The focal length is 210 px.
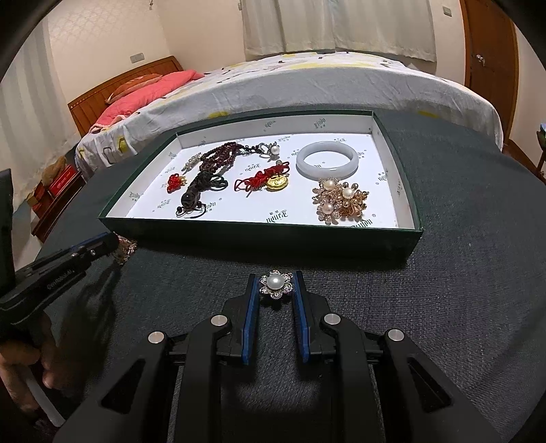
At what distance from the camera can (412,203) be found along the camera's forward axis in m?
0.121

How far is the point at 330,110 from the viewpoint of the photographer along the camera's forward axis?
244 mm

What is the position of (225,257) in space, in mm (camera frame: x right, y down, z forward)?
(-39, 23, 161)

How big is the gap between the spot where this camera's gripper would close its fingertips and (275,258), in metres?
0.026

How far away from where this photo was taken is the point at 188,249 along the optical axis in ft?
0.571

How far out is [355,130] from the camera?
0.823ft

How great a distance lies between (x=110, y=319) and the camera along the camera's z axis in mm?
137

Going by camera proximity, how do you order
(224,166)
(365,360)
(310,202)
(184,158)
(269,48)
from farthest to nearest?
1. (269,48)
2. (184,158)
3. (224,166)
4. (310,202)
5. (365,360)

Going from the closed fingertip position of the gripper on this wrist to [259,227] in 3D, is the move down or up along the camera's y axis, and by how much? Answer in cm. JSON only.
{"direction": "up", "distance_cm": 3.7}

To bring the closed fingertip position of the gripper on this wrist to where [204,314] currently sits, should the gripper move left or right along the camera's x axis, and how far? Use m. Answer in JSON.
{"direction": "left", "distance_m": 0.051}

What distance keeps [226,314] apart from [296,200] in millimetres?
127

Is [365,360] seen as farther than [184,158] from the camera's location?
No

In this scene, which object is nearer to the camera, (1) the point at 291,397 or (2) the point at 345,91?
(1) the point at 291,397

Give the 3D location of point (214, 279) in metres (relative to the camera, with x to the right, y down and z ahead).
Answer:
(-0.046, 0.039, 0.150)

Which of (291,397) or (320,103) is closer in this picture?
(291,397)

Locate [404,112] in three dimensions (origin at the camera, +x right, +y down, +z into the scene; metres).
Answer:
(0.292, -0.262, 0.354)

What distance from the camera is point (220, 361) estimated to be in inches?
2.43

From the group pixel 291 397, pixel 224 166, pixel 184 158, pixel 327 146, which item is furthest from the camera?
pixel 184 158

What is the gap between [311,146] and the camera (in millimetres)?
229

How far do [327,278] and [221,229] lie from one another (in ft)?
0.261

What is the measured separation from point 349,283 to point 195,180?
0.189 metres

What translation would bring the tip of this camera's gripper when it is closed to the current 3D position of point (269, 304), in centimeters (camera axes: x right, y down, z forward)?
(-0.5, 1.3, 0.1)

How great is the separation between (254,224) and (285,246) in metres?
0.028

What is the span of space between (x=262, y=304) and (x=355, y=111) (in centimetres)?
25.8

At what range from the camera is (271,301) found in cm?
13.1

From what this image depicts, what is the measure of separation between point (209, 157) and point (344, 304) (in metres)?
0.248

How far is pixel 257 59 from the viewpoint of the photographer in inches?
55.50
